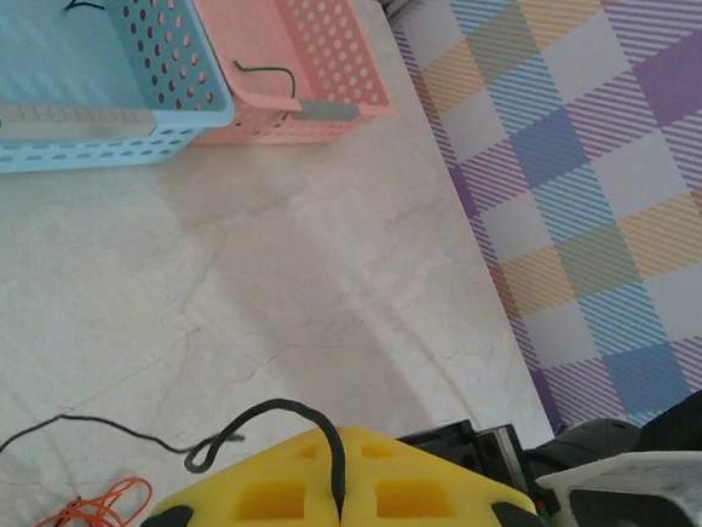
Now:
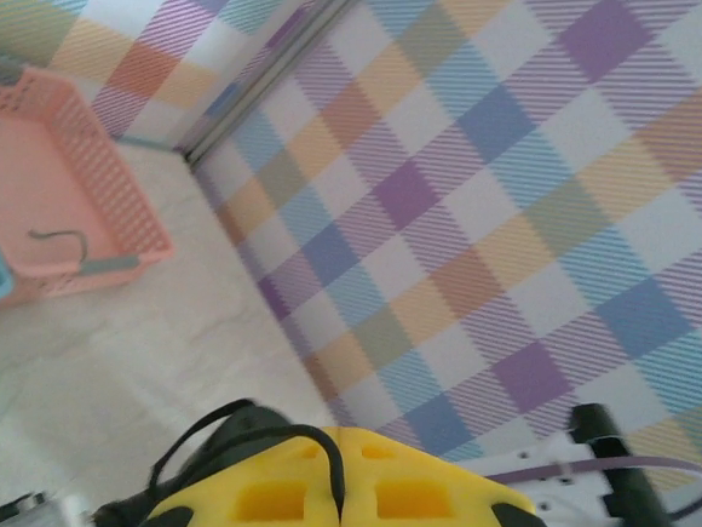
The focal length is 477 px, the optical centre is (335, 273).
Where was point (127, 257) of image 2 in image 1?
[344, 106]
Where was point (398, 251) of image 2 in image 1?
[651, 155]
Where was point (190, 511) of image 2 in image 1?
on the gripper
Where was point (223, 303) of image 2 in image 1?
[418, 188]
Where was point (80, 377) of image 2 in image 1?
[279, 244]
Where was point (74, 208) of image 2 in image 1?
[277, 44]
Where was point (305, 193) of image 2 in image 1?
[531, 65]
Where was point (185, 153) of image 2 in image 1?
[383, 3]
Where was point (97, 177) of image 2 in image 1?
[306, 6]
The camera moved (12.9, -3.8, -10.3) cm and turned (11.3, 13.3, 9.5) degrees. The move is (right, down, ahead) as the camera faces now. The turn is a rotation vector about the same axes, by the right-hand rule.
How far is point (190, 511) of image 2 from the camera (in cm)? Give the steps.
Same point in image 1: it moves with the camera, so can't triangulate
Depth by eye ≈ 6.3 cm
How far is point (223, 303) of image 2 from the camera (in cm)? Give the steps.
Same point in image 1: (418, 188)
Lens distortion: small
With the camera's turn undone = (418, 188) rotated by (-11.3, -13.3, -9.5) degrees = (299, 280)
Shift in x = 299 − 223 = 76 px
Pixels from centre = 299 − 335 = -36 px
Depth = (focal length × move right − pixels from centre × move ahead) / shift = (477 × 12.9 − (-36) × (-10.3)) / 76 = (6153.3 − 370.8) / 76 = 5782.5 / 76 = 76.1 cm
